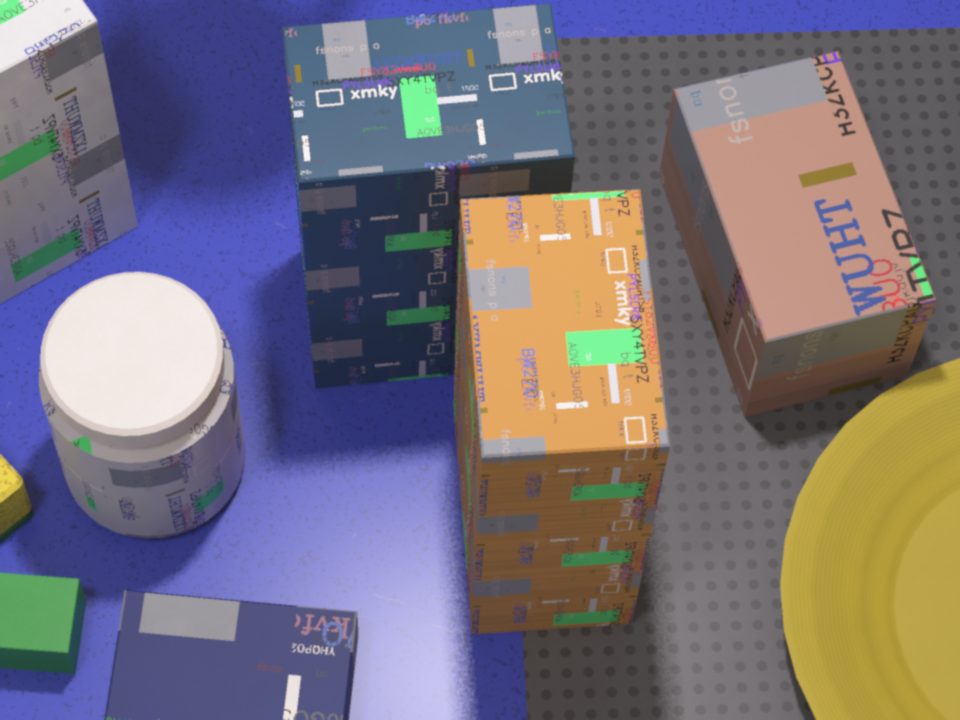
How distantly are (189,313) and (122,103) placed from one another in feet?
0.610

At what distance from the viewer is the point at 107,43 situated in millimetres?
1143

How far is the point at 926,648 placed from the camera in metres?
1.028

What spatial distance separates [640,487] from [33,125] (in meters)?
0.272

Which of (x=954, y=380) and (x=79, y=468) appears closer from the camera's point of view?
(x=79, y=468)

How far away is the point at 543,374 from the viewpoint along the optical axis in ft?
2.907

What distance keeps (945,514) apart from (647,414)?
0.220m

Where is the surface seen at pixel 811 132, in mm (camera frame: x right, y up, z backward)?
(131, 90, -1049)

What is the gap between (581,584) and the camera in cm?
98.9

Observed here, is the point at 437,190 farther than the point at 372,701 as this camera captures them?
No

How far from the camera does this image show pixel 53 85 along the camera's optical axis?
3.212ft

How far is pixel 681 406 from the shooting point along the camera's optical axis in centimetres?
107.5

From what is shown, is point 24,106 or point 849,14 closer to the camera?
point 24,106

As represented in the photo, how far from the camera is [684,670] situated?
3.368 ft

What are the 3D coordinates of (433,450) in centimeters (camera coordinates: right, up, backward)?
(-1.9, -3.6, -106.4)

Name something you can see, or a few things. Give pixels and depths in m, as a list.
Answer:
- jar [142, 404]: 0.959 m

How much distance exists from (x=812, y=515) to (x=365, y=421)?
0.600ft

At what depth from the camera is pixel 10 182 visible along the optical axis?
1.016 meters
